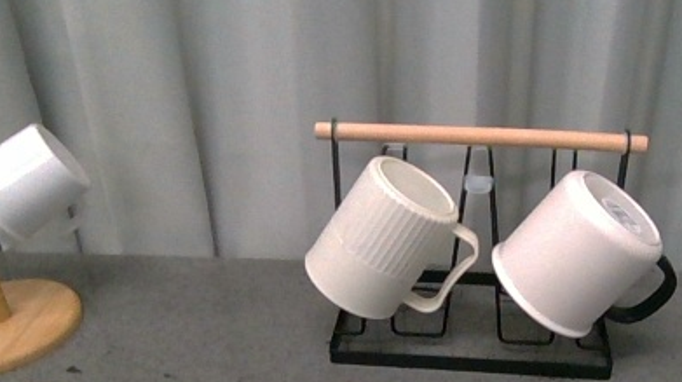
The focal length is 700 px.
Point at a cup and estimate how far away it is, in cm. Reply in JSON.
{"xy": [393, 222], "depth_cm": 48.0}
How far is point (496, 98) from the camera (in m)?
0.63
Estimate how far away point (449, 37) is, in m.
0.60
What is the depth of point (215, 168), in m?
0.68
